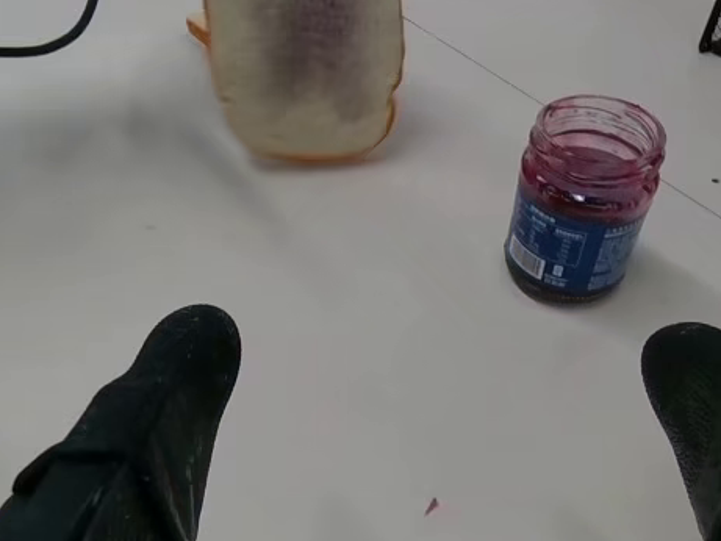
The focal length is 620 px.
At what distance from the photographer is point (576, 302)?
0.29m

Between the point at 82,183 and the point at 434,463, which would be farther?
the point at 82,183

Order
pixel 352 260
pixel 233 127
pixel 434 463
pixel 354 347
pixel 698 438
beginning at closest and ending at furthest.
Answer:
pixel 698 438 → pixel 434 463 → pixel 354 347 → pixel 352 260 → pixel 233 127

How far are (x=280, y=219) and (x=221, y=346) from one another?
9.97 inches

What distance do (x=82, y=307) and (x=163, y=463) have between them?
0.862 ft

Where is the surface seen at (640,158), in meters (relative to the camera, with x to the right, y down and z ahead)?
(0.115, -0.046, 0.249)

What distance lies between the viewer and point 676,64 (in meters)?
0.46

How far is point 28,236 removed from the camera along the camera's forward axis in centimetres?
34.6

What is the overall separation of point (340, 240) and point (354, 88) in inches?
3.73

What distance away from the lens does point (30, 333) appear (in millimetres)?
297

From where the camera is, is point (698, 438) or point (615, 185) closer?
point (698, 438)

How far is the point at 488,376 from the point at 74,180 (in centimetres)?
27.7

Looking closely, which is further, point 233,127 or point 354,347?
point 233,127

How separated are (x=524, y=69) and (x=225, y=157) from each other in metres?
0.23

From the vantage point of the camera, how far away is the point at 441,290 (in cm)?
30.5

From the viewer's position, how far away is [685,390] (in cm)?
8.8

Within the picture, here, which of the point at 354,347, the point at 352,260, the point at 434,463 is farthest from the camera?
the point at 352,260

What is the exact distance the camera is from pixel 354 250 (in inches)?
12.84

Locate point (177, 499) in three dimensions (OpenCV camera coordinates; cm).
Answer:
(-2.2, 2.8, 7.4)

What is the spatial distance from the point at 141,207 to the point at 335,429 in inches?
7.47

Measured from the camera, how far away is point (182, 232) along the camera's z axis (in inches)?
13.53

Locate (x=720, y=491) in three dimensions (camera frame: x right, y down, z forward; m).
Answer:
(0.047, 0.029, 0.077)

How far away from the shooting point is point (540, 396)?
25.9cm
